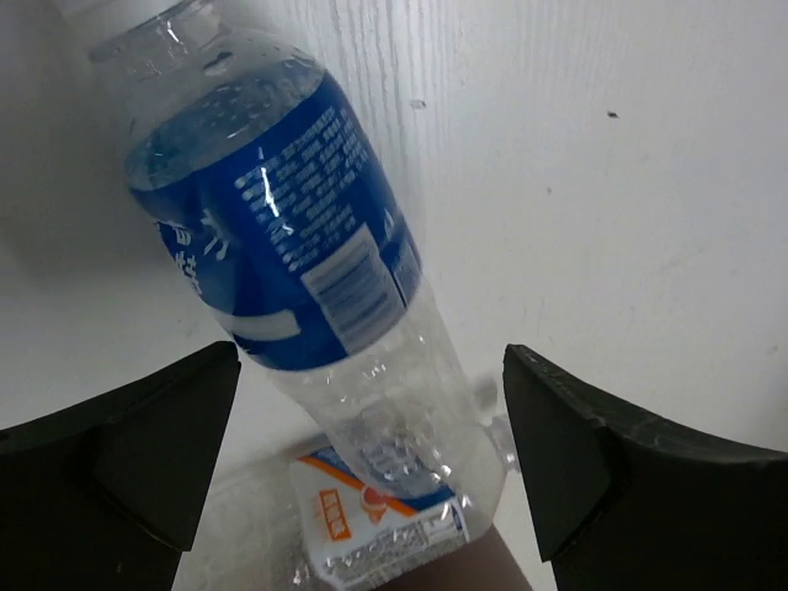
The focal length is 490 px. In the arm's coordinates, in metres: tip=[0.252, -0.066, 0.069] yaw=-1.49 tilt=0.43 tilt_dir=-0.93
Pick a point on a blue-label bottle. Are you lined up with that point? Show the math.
Blue-label bottle: pixel (283, 234)
Going straight down, the gripper lands at: (367, 354)
Gap right in the picture ~ -0.021 m
Gap up in the picture ~ 0.049 m
Picture right, in the arm's axes = (cos(yaw), sin(yaw)) = (cos(-1.49), sin(-1.49)) = (0.081, -0.997)
Picture up, in the arm's axes = (-sin(yaw), cos(yaw)) = (0.997, 0.081)
Move = gap right * picture right + gap up * picture up = -0.021 * (0.081, -0.997) + 0.049 * (0.997, 0.081) = (0.047, 0.025) m
New position = tip + move = (0.252, -0.066) + (0.047, 0.025) = (0.299, -0.041) m
Distance to move = sqrt(0.047**2 + 0.025**2) = 0.053 m
Lined up (within 0.02 m)? 0.053 >= 0.02, so no
